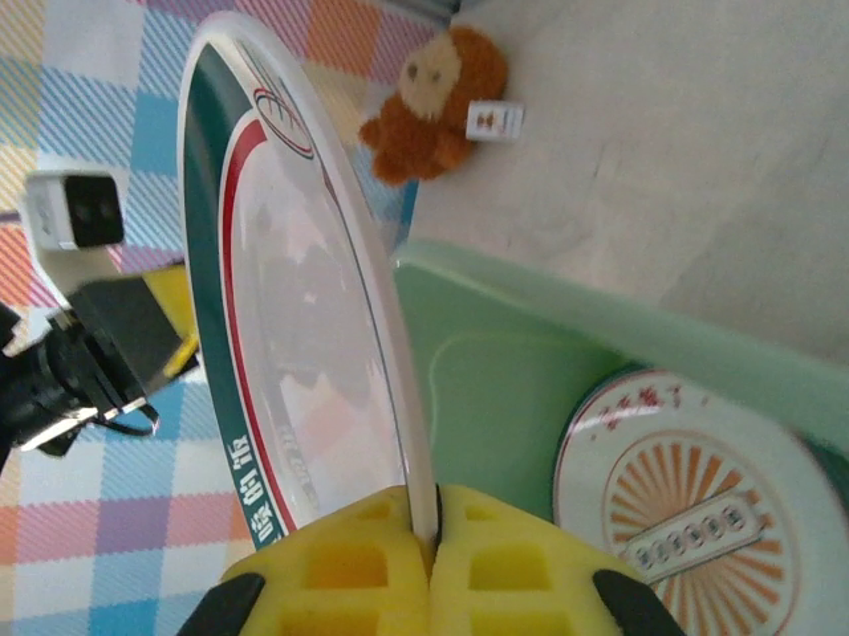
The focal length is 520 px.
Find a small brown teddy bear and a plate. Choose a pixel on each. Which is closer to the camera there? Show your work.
Small brown teddy bear: pixel (417, 135), depth: about 55.7 cm
Plate: pixel (677, 480), depth: about 28.8 cm
Compare the depths: 28.8 < 55.7
Closer: plate
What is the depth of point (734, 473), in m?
0.260
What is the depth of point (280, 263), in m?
0.162
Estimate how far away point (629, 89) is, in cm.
39.1
